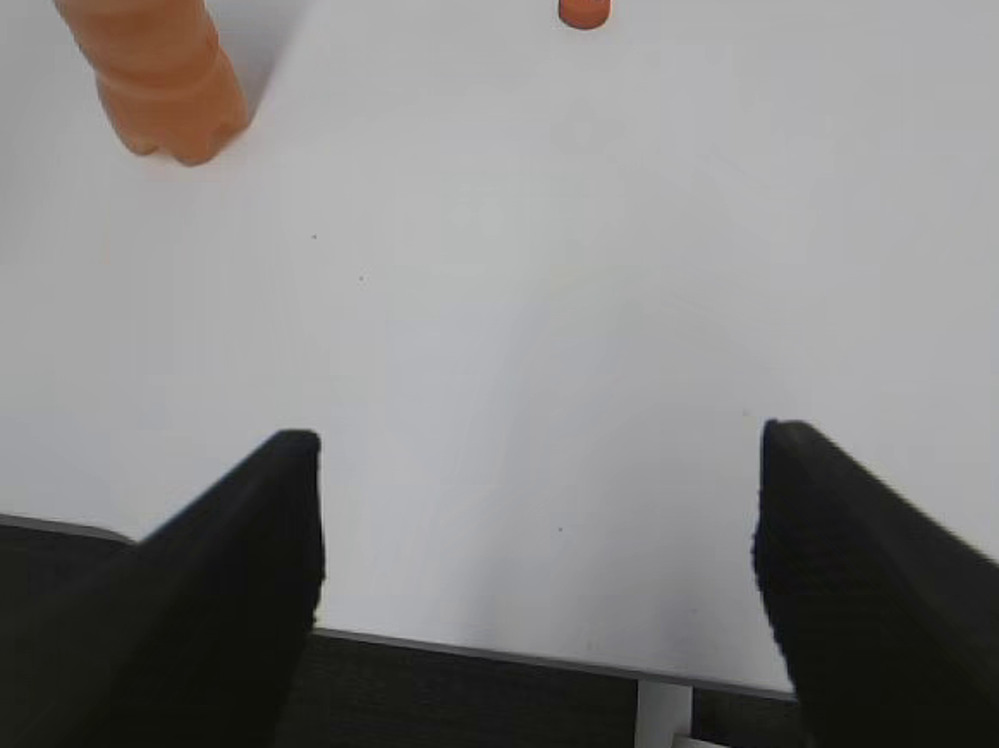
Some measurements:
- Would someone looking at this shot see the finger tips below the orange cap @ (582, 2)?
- Yes
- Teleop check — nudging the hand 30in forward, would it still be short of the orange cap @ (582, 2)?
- No
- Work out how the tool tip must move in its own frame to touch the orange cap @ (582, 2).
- Right by 2.8cm, then up by 3.7cm, then forward by 40.7cm
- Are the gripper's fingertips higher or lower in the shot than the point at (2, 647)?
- Higher
